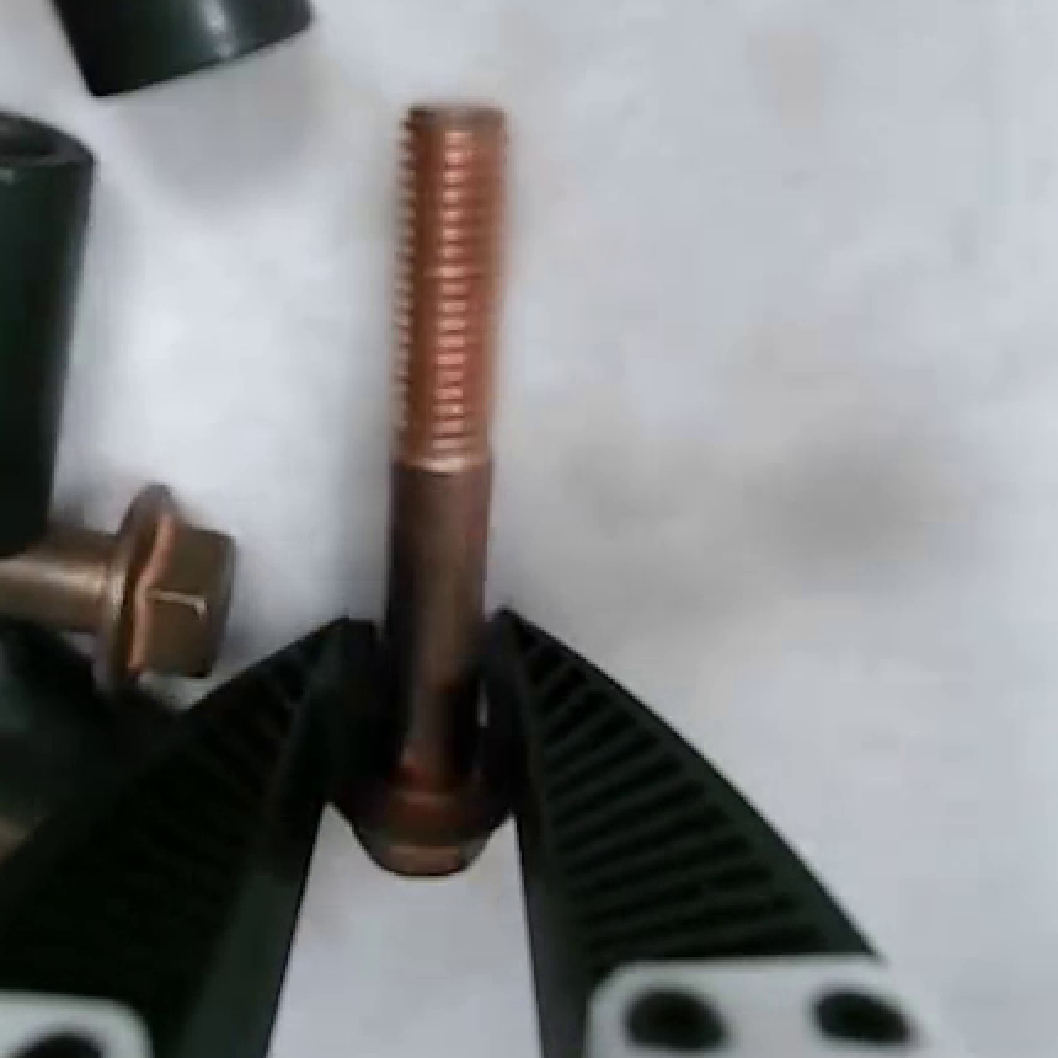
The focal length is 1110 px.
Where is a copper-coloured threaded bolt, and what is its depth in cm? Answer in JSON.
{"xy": [446, 330], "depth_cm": 10.8}
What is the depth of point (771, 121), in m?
0.10
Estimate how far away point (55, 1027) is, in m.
0.07
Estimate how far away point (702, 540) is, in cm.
12.3
